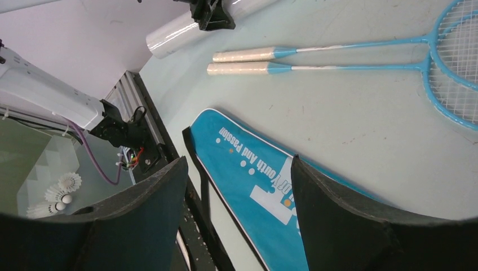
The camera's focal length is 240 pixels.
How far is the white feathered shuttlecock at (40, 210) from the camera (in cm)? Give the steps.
True size ≈ 12.3 cm
Edges: (27, 213), (65, 205)
Size in the image = √((65 - 27)² + (213 - 205)²) = 39 px
Depth = focal length × true size / size in the image = 240 × 12.3 / 39 = 75.7 cm
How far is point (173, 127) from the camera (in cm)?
62.1
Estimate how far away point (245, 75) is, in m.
0.538
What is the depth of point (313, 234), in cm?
10.5
